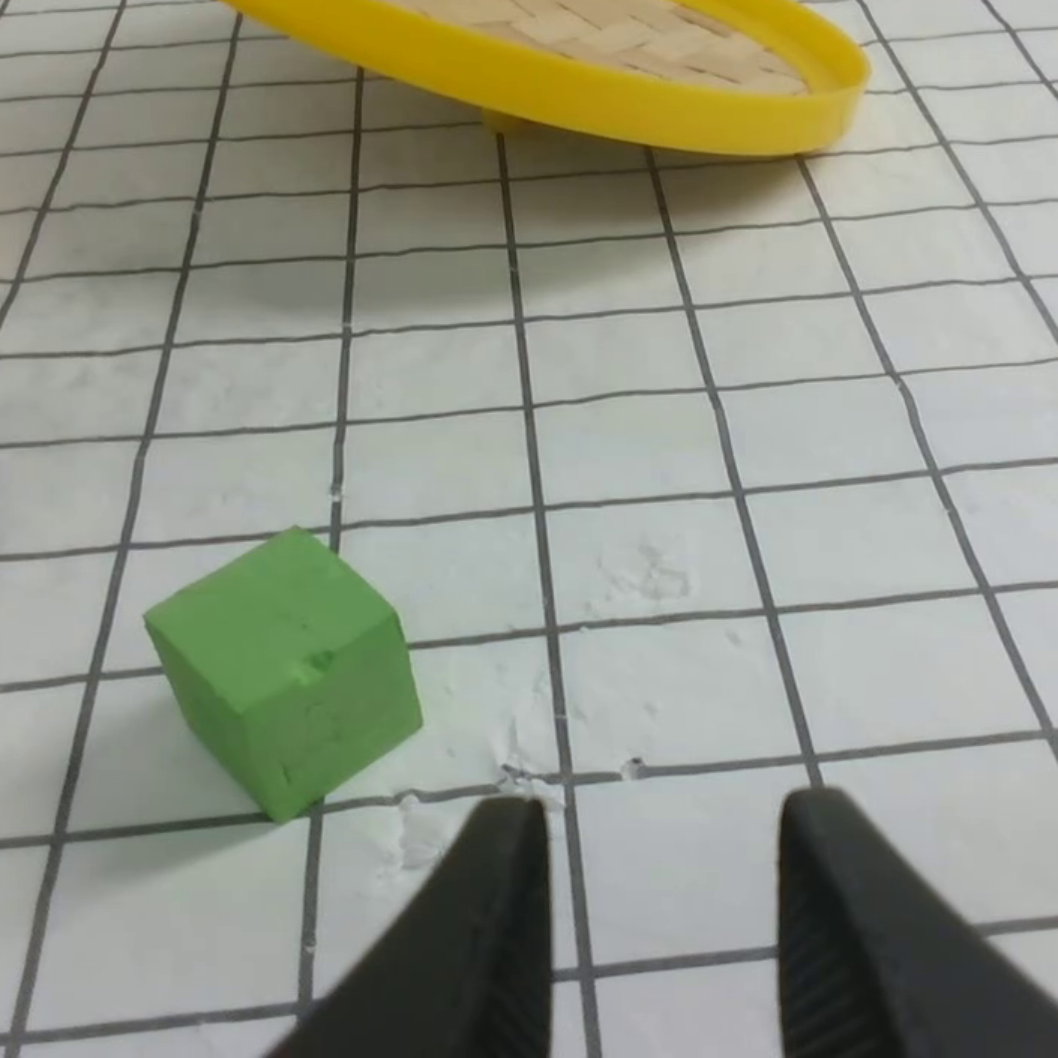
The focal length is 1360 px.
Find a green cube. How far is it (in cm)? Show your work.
Location: (273, 635)
Edges: (222, 569), (362, 768)
Size in pixels = sqrt((362 - 222)^2 + (768 - 569)^2) = 243 px
Actual size: about 4.6 cm
Depth = focal length * actual size / size in pixels = 1360 * 4.6 / 243 = 25.7 cm
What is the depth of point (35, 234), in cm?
41.7
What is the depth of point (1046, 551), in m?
0.30
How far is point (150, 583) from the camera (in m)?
0.30
